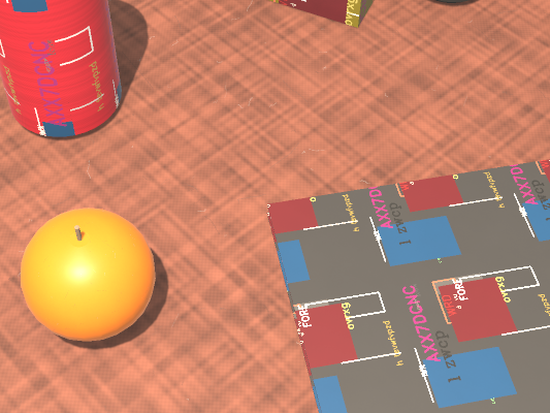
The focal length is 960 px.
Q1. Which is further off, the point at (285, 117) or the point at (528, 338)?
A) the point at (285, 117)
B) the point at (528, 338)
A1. A)

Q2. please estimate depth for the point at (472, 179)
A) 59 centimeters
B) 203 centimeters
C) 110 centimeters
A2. A)

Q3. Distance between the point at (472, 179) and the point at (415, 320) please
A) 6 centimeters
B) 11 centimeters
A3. B)

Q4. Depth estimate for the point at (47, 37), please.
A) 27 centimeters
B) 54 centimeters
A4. B)

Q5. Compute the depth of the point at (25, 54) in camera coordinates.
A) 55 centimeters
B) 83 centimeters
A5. A)

